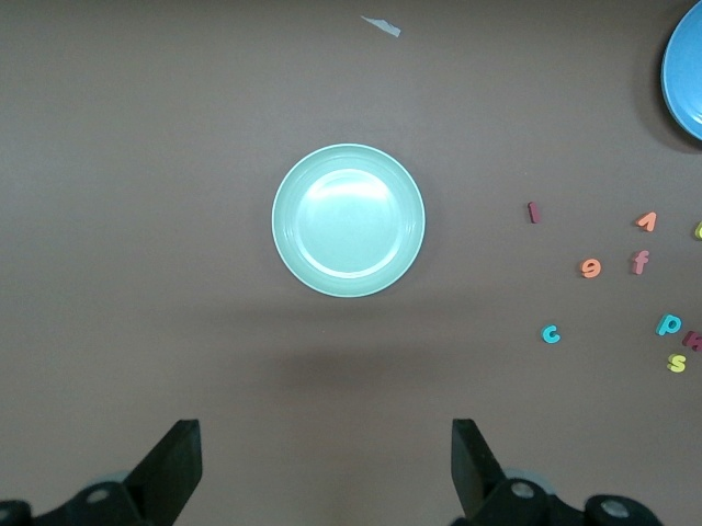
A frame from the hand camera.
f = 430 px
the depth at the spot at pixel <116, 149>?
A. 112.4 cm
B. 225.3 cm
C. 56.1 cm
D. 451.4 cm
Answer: C
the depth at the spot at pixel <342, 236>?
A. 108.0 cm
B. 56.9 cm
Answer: B
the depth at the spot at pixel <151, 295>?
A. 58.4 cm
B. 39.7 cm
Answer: A
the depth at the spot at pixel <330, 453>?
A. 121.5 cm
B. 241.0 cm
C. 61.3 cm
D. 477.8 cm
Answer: C
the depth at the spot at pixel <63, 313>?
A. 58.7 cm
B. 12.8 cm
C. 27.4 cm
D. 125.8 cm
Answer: A
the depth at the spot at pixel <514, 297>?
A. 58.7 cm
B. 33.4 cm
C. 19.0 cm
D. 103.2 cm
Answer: A
